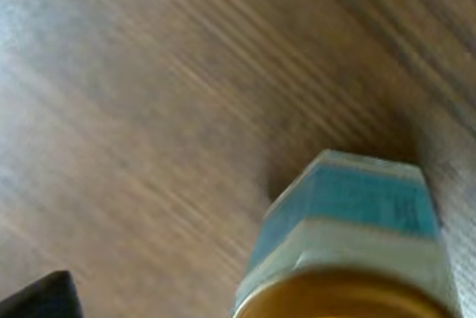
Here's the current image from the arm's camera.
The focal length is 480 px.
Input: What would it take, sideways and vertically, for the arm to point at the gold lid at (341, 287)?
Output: right 0.6 centimetres, then up 2.1 centimetres
